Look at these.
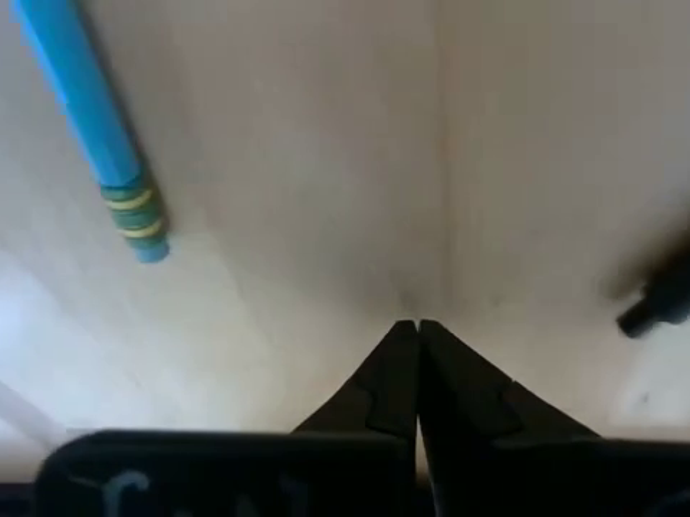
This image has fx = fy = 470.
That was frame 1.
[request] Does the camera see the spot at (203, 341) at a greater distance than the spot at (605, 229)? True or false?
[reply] true
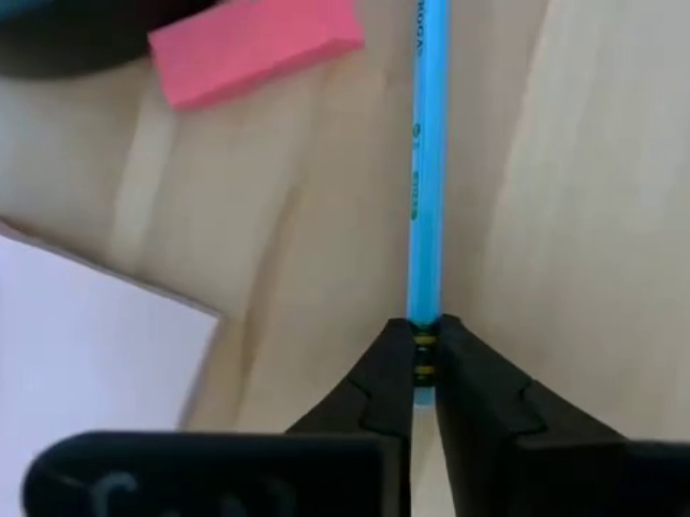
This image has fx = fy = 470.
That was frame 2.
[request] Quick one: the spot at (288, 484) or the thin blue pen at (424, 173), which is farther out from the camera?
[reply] the thin blue pen at (424, 173)
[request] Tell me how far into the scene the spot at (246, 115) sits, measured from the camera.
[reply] about 9.4 centimeters
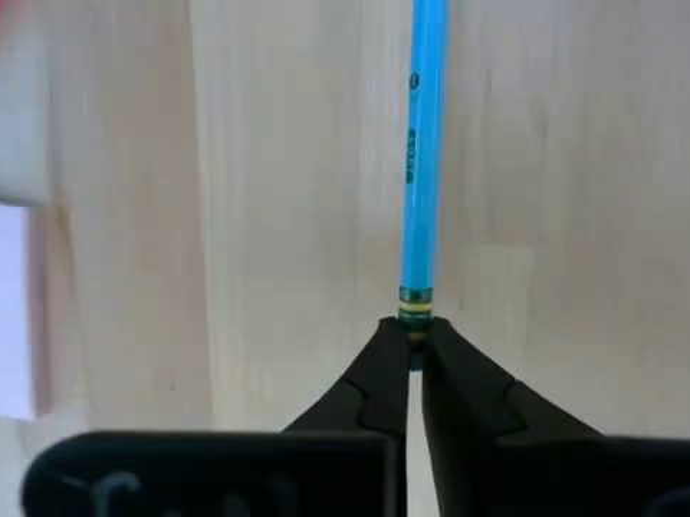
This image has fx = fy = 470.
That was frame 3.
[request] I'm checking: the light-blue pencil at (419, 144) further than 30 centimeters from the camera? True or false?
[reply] false
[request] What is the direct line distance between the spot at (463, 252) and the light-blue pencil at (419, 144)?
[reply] about 3.6 centimeters
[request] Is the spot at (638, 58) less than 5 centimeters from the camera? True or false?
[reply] false
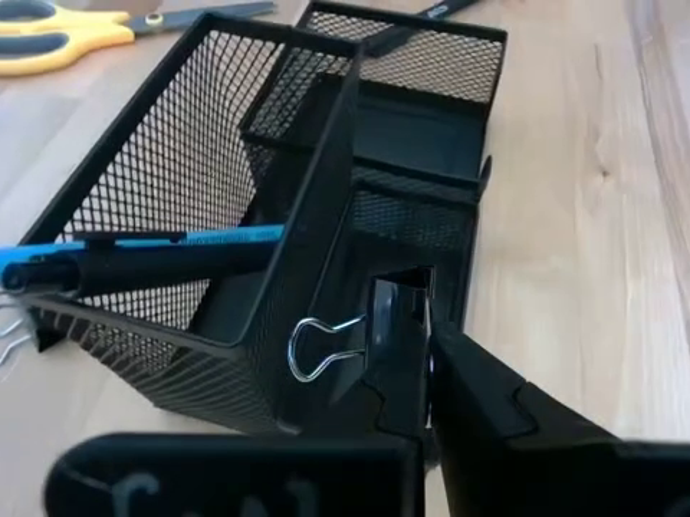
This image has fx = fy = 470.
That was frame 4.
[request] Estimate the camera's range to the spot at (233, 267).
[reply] about 16.4 centimeters
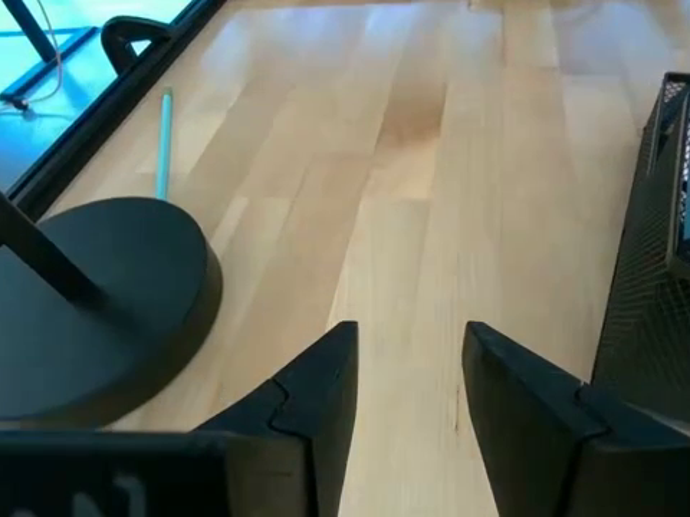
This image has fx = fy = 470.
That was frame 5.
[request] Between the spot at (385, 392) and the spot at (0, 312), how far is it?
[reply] about 21.9 centimeters
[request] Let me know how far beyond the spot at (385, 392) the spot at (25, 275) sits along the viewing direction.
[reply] about 5.3 centimeters
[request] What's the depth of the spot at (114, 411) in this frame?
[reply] about 23.9 centimeters
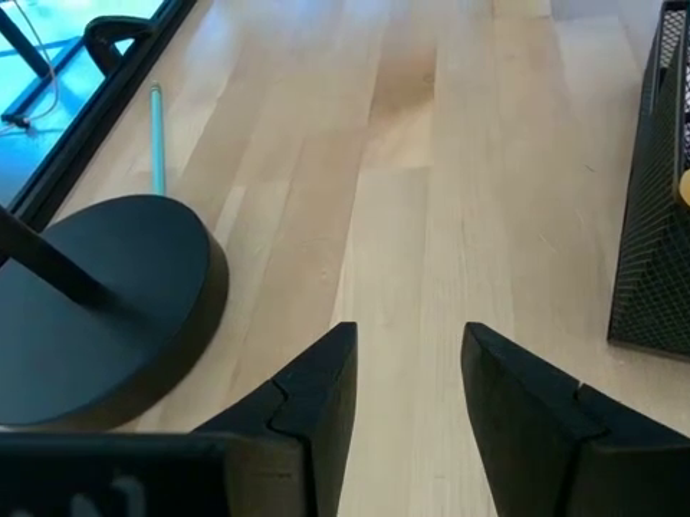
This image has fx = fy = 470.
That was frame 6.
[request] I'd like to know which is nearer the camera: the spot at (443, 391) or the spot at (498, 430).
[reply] the spot at (498, 430)
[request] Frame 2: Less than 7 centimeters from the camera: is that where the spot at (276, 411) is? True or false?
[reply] false
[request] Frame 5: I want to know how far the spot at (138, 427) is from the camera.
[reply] about 24.0 centimeters
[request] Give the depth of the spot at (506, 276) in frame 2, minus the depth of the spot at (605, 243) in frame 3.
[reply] -2.6 centimeters
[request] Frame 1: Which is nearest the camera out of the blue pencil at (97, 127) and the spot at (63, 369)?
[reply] the blue pencil at (97, 127)
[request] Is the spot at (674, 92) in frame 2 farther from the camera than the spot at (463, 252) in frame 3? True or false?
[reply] false
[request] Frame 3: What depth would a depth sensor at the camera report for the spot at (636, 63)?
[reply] about 10.6 centimeters
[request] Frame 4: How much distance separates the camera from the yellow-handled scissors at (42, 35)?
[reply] about 30.3 centimeters
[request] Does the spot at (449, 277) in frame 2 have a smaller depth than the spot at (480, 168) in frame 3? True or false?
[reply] true
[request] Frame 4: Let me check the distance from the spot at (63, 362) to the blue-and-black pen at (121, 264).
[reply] about 8.8 centimeters
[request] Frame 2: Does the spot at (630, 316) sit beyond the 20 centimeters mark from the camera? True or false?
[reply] false
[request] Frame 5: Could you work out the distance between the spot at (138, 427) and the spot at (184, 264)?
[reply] about 8.9 centimeters
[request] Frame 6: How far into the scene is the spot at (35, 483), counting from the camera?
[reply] about 3.6 centimeters
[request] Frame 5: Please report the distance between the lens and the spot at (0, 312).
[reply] about 26.8 centimeters
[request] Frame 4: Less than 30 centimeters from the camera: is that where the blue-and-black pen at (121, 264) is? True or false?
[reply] true
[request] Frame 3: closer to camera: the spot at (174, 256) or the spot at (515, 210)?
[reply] the spot at (515, 210)
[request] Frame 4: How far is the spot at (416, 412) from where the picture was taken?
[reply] about 6.4 centimeters
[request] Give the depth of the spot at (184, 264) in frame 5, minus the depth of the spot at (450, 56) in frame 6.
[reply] -10.3 centimeters
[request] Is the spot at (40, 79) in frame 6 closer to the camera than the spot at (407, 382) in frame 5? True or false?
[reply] false
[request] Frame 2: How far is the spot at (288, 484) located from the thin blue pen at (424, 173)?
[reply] about 6.5 centimeters
